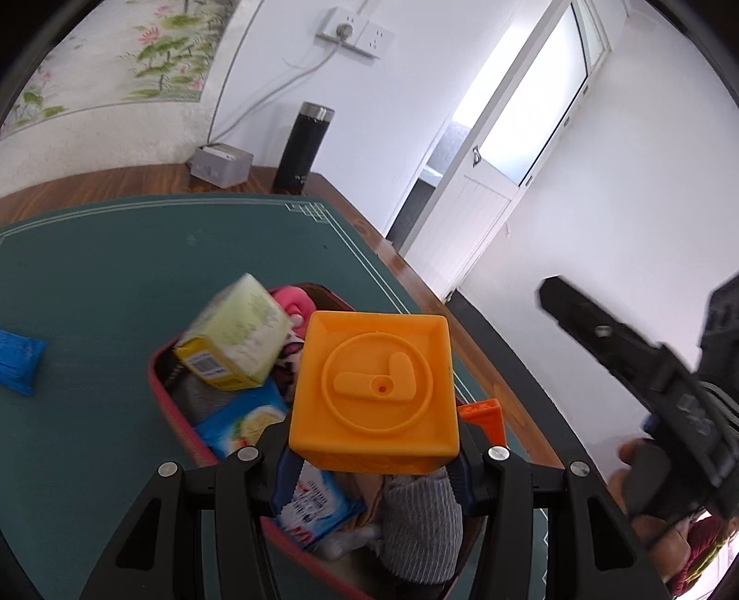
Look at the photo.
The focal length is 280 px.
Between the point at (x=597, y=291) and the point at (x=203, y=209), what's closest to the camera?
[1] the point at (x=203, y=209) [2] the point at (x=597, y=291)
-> 1
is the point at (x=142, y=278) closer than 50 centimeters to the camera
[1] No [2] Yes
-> 2
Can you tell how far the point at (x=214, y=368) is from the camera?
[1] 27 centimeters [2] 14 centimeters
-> 2
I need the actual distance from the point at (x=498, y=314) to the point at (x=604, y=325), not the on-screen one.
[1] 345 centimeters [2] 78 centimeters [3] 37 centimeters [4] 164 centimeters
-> 4
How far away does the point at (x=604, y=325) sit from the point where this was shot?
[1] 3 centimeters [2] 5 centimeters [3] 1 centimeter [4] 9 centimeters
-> 4
